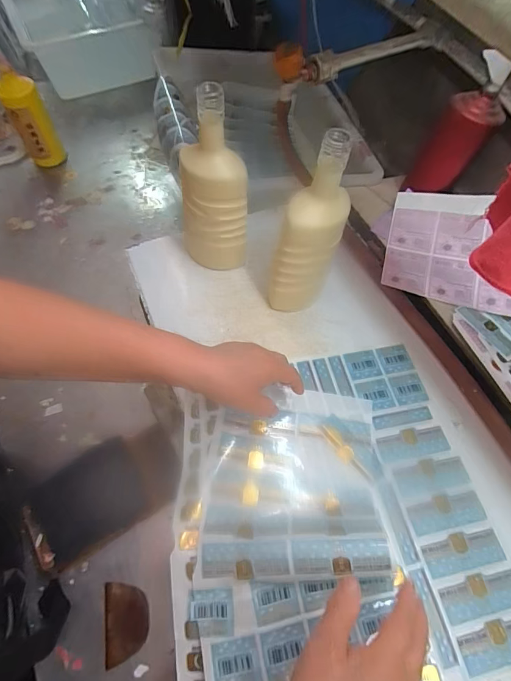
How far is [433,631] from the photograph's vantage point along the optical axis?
1.214 feet

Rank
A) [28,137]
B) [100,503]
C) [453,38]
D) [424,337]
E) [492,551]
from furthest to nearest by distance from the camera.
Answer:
[28,137] > [453,38] > [424,337] > [100,503] > [492,551]

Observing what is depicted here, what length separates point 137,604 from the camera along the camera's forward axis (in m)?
0.456

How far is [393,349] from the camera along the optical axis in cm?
53.9

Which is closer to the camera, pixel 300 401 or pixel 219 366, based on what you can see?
pixel 219 366

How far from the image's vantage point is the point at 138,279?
0.574 meters

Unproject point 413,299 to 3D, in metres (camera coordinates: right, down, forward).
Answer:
(0.255, -0.066, 0.575)

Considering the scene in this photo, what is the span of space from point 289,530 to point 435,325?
0.380 m

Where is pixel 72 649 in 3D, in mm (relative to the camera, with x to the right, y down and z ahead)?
(-236, 399, 444)

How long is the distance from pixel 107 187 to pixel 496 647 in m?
1.009

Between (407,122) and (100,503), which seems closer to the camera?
(100,503)

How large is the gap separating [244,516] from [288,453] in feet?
0.313

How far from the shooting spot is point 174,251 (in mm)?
602

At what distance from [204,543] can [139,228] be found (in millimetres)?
640

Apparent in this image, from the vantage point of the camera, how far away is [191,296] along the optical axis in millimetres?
568

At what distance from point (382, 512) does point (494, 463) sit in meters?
0.167

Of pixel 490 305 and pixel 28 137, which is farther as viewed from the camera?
pixel 28 137

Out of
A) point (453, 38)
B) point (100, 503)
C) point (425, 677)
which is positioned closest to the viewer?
point (425, 677)

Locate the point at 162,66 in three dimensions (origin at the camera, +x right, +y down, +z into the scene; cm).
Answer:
(-21.7, -63.8, 82.9)

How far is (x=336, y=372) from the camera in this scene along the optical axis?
51.8 cm

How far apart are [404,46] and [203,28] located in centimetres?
40.4

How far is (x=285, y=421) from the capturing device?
475mm

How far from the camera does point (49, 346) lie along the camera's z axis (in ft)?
1.010
